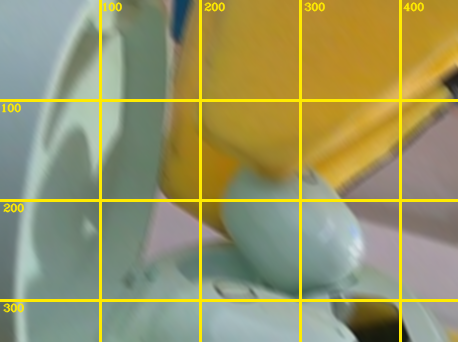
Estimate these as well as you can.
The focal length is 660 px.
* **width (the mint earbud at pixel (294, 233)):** 2 cm.
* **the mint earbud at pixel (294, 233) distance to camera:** 8 cm.
